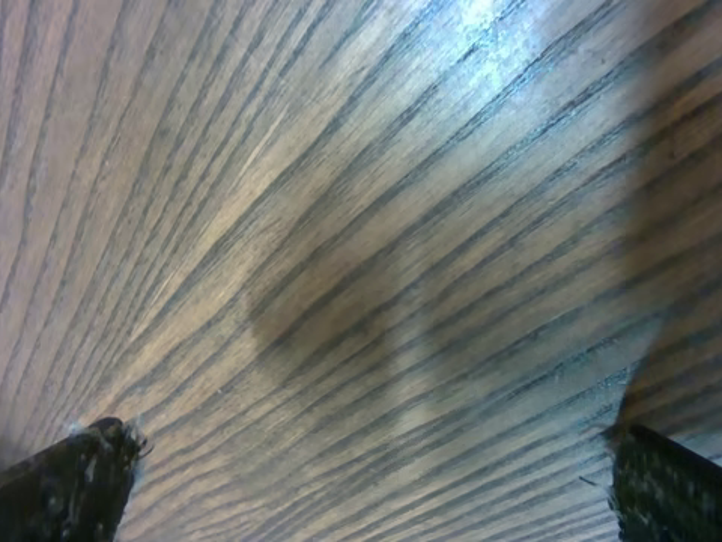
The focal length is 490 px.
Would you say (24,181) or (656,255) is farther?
(24,181)

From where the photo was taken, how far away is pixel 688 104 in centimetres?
7.1

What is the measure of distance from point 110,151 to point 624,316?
124 mm

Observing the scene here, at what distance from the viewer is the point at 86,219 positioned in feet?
0.457

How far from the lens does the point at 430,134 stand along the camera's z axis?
8.9 centimetres

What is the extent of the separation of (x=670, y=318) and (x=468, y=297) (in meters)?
0.037

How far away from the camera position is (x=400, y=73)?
0.087 m

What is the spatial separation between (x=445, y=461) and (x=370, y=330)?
3.9 cm

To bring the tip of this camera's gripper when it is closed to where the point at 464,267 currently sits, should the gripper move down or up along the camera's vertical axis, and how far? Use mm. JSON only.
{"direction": "up", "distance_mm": 35}

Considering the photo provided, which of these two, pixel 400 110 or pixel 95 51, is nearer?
pixel 400 110

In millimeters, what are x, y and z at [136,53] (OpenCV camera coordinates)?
(-50, -48, 109)

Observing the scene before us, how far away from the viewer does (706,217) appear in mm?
76

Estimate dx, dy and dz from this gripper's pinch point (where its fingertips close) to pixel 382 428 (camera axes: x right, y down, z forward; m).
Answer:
(0.002, 0.006, 0.030)

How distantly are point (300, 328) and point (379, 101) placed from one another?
59 mm

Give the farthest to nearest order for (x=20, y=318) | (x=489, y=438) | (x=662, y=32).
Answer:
(x=20, y=318)
(x=489, y=438)
(x=662, y=32)

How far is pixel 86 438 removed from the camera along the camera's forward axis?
84 mm

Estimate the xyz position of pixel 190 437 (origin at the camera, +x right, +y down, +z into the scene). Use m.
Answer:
(-0.056, 0.055, 0.163)

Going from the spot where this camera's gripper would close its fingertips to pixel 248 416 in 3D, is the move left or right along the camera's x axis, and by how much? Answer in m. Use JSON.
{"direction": "left", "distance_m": 0.037}

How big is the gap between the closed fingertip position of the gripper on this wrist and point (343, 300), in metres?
0.034

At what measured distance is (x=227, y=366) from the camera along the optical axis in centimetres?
14.0

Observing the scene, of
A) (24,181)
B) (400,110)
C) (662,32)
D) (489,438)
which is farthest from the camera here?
(24,181)

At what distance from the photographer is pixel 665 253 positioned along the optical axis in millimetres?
81

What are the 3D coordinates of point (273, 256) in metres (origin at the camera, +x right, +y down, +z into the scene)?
(-0.021, -0.003, 0.117)

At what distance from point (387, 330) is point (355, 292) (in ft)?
0.037

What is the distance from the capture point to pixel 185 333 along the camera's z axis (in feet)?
0.466

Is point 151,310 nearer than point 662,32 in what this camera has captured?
No

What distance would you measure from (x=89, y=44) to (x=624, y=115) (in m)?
0.114
